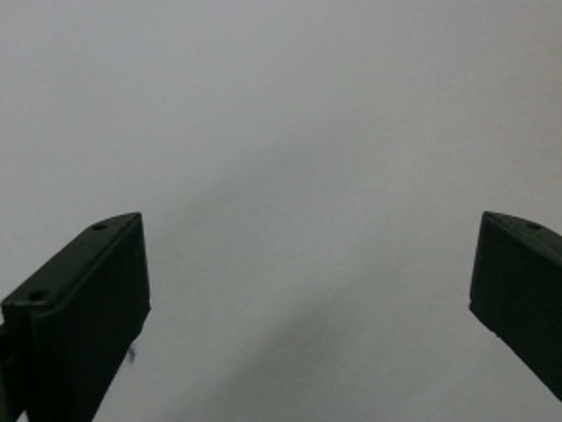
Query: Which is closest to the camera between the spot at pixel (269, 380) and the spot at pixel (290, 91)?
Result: spot at pixel (269, 380)
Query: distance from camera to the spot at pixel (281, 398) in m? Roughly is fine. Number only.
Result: 0.13
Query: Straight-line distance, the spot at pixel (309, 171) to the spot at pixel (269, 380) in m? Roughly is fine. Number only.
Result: 0.09
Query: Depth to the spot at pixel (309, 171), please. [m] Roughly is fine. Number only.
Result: 0.18
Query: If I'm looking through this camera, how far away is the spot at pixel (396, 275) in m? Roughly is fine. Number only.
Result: 0.15
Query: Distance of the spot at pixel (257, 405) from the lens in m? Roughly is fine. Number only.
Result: 0.13
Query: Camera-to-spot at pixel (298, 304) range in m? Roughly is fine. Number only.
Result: 0.15
